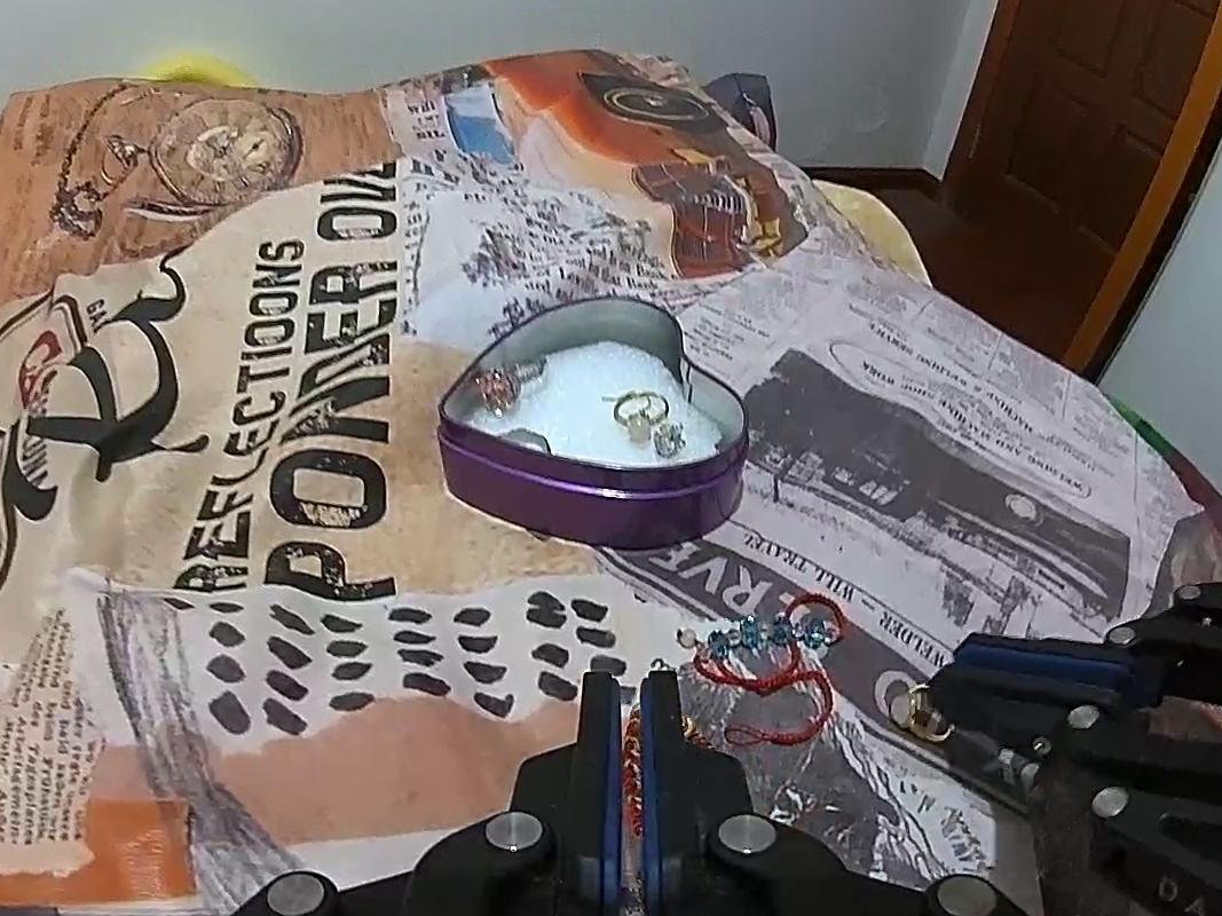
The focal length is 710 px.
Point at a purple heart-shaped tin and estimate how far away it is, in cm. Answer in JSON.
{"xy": [520, 484], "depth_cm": 21.8}
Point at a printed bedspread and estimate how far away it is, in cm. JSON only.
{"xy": [189, 634], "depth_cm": 15.1}
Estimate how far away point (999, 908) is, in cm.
6.1
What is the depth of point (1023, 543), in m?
0.228
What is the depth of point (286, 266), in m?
0.289
